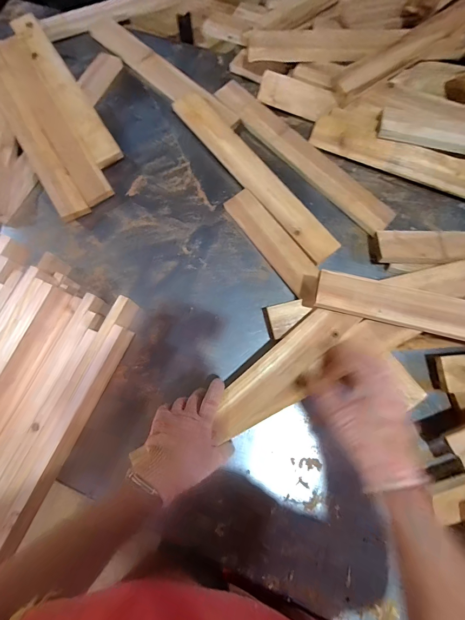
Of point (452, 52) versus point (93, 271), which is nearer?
point (93, 271)

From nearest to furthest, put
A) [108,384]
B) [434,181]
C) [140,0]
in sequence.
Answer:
1. [108,384]
2. [434,181]
3. [140,0]

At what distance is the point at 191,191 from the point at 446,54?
2.167 ft

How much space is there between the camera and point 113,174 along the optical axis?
0.68 m

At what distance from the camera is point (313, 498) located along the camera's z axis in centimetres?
51.6

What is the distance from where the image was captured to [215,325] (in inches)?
23.42

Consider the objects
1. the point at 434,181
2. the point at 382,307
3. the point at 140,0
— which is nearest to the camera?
the point at 382,307

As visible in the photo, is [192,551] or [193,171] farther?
[193,171]

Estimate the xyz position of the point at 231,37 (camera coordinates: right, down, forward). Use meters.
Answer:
(-0.003, -0.678, 0.767)

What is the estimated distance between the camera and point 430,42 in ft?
2.14

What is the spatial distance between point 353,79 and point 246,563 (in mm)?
919

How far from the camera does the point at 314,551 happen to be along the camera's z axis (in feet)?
1.64

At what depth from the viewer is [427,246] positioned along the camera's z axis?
0.58 meters

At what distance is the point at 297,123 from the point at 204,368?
1.924ft

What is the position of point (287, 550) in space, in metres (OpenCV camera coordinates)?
(0.089, 0.388, 0.499)

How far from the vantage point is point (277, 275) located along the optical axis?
0.60m

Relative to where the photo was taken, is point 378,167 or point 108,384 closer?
point 108,384

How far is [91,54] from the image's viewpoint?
0.78 meters

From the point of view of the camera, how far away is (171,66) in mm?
754

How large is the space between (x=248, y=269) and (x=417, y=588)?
1.622ft

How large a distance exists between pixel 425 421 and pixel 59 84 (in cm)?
105.5

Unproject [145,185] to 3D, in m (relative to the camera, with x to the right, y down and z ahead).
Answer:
(-0.193, -0.274, 0.683)

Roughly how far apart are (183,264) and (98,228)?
205 mm
